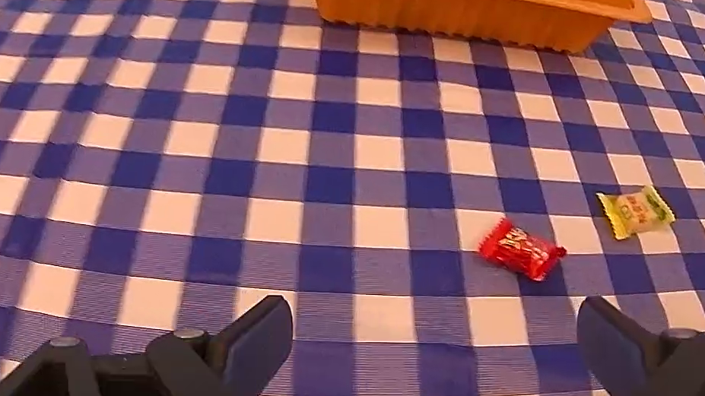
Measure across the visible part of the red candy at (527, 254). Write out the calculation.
Real size ≈ 3.8 cm
Endpoints: (488, 234), (552, 268)
Size in pixels = √((552 - 488)² + (268 - 234)²) = 72 px
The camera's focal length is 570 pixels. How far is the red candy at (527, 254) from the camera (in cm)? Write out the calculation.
Distance = focal length × real size / size in pixels = 570 × 3.8 / 72 = 30.1 cm
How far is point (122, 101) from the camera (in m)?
0.322
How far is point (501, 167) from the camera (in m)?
0.348
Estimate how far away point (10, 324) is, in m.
0.210
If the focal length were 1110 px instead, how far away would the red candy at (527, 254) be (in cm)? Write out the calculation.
Distance = focal length × real size / size in pixels = 1110 × 3.8 / 72 = 58.6 cm
